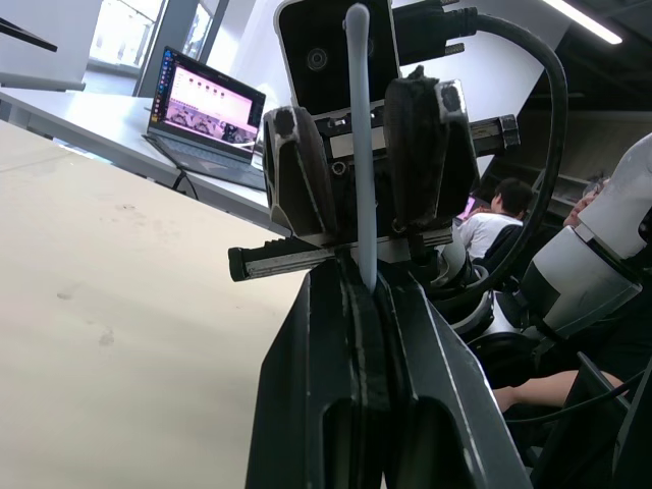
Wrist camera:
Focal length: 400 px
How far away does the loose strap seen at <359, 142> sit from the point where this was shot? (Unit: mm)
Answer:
82 millimeters
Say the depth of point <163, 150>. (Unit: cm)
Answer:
99.4 centimeters
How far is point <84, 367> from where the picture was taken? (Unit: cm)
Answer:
24.0 centimeters
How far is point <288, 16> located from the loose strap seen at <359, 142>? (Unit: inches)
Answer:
3.6 inches
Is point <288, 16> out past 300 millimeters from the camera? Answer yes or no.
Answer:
no
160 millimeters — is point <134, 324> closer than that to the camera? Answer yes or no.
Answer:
no
